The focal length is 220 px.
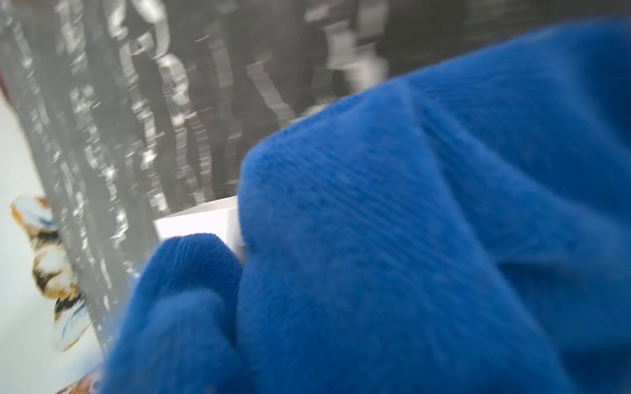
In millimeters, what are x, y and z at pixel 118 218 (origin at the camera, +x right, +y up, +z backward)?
(-214, -21, -247)

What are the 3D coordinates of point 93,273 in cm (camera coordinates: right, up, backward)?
(-32.8, -10.7, -33.5)

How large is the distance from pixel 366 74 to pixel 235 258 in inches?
3.62

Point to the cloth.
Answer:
(409,239)

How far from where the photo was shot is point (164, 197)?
191mm

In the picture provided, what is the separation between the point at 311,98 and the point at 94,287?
453mm

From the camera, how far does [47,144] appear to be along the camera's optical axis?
0.945 feet

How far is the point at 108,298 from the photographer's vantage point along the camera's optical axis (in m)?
0.331

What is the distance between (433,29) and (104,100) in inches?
10.19

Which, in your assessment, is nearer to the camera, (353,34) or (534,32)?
(534,32)

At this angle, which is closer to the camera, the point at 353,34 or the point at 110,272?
the point at 353,34

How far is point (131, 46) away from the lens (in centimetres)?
16.1

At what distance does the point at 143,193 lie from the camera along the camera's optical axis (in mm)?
207

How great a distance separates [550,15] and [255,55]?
117 millimetres

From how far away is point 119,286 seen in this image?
0.298 m

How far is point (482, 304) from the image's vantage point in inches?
2.57

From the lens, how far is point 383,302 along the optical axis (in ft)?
0.232

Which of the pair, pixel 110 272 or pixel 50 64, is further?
pixel 110 272
